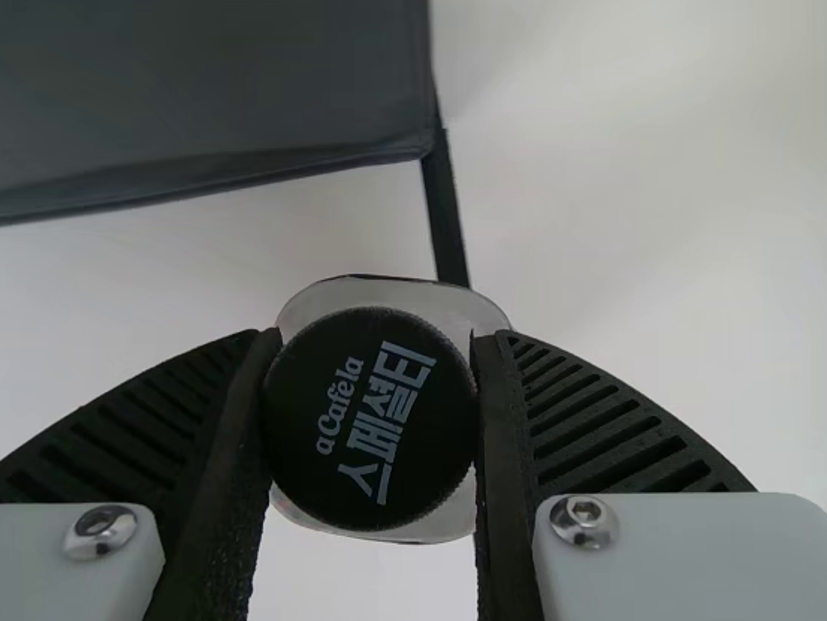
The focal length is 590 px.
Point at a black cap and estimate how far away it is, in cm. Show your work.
Pixel: (370, 416)
Opposite edges: (370, 309), (370, 530)
Size in pixels = 530 − 309 = 221 px
True size ≈ 3.6 cm
Depth = focal length × true size / size in pixels = 590 × 3.6 / 221 = 9.6 cm
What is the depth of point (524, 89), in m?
0.367
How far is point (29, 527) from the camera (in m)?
0.063
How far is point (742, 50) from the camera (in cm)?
37.1
